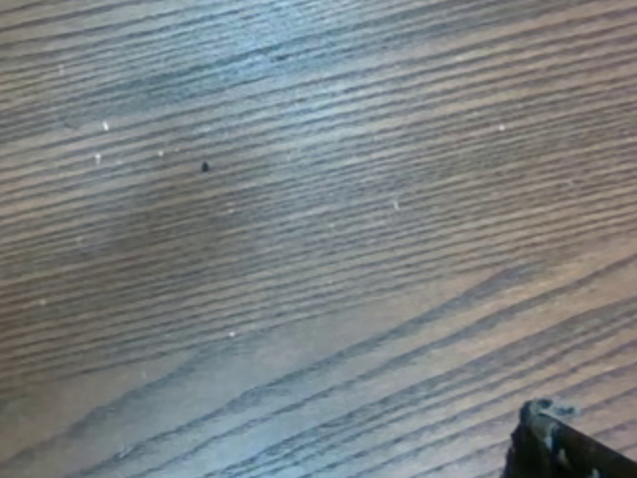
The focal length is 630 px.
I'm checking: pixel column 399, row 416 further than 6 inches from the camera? Yes.
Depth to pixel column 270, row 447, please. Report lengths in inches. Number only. 8.7
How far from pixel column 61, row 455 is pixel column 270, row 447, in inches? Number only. 2.8
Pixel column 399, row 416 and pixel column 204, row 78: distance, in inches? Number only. 5.2
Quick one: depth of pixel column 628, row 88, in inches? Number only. 8.8
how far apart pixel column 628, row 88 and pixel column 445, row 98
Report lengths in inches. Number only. 2.4
